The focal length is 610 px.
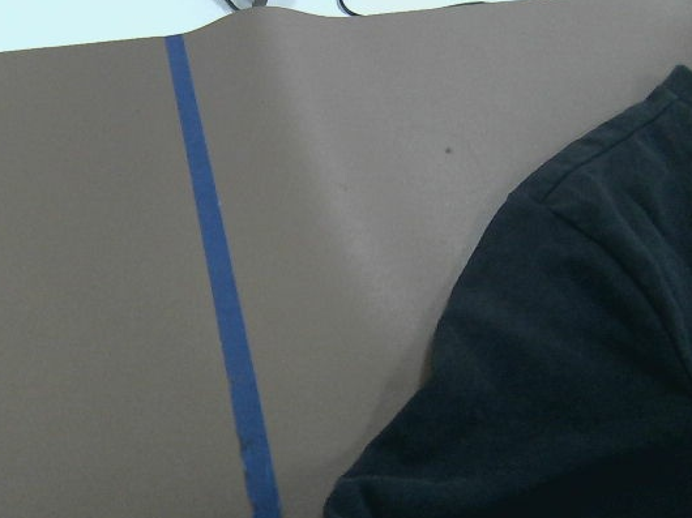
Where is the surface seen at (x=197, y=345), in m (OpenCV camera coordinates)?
(-0.057, 0.033, 0.229)

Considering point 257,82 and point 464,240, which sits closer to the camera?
point 464,240

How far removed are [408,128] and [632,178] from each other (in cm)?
10.9

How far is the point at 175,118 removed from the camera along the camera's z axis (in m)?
0.301

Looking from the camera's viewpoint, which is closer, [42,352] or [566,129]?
[42,352]

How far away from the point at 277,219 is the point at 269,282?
0.033 metres

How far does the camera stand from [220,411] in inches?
8.46

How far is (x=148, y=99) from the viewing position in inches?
12.07

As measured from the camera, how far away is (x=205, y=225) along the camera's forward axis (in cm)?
26.3

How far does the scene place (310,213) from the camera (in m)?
0.272

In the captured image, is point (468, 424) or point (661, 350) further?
point (661, 350)

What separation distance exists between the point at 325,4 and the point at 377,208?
1.158 feet

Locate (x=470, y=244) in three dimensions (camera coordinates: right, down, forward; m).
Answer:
(0.055, -0.006, 0.271)

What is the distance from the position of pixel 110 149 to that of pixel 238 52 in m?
0.092

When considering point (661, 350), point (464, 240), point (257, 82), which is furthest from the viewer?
point (257, 82)

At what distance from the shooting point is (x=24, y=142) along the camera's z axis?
28.2 cm

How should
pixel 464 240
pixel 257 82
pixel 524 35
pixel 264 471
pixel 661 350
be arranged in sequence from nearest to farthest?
pixel 264 471 < pixel 661 350 < pixel 464 240 < pixel 257 82 < pixel 524 35

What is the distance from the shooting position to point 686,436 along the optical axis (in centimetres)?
22.0

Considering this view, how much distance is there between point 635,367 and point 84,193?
0.240 m

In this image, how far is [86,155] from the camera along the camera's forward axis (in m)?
0.281

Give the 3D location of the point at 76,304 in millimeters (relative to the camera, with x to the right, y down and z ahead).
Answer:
(-106, 18, 235)

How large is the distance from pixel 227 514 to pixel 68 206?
15.1 centimetres

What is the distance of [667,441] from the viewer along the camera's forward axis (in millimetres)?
218
